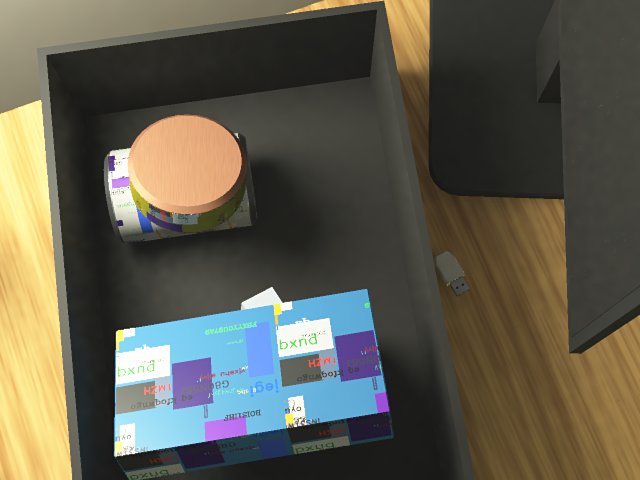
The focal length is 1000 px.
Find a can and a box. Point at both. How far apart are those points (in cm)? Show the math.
Can: at (187, 173), depth ≈ 71.1 cm
Box: at (249, 386), depth ≈ 65.6 cm
Gap across the image ≈ 15.1 cm
Depth gap = 71.1 - 65.6 = 5.5 cm
Straight-line distance = √(gap across the image² + depth gap²) = √(15.1² + 5.5²) = 16.1 cm
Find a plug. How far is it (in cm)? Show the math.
Location: (451, 273)
Edge pixels: (441, 255), (462, 292)
Size in the image = √((462 - 441)² + (292 - 255)²) = 43 px
True size ≈ 3.5 cm
Distance from the camera = focal length · true size / size in the image = 1000 · 3.5 / 43 = 81.4 cm
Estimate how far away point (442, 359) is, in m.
0.68
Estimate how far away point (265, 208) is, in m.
0.83
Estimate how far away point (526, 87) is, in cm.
85.0
